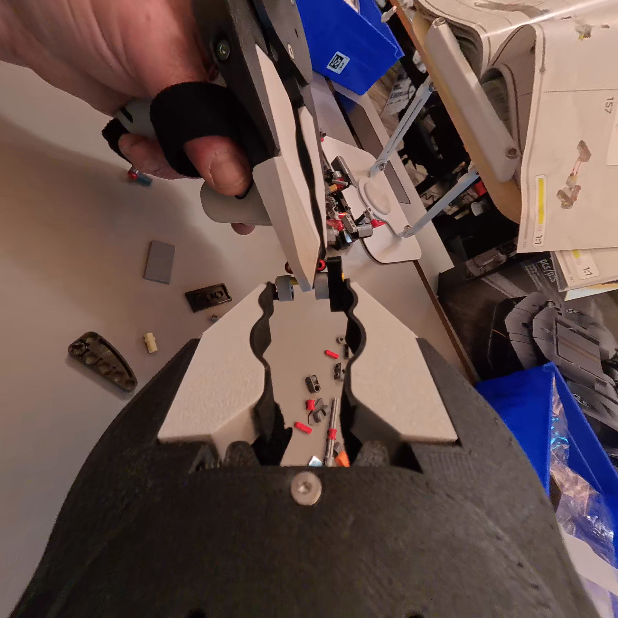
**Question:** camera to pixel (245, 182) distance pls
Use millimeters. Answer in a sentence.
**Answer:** The estimated depth of pixel (245, 182) from the camera is 121 millimeters.

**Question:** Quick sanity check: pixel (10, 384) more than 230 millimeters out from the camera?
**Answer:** no

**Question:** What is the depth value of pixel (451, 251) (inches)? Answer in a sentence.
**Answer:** Seen from the camera, pixel (451, 251) lies at a depth of 45.4 inches.

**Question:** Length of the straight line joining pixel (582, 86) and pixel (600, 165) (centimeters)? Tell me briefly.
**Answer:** Straight-line distance, pixel (582, 86) to pixel (600, 165): 6.7 centimeters.

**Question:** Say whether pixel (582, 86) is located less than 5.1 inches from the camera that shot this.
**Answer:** no

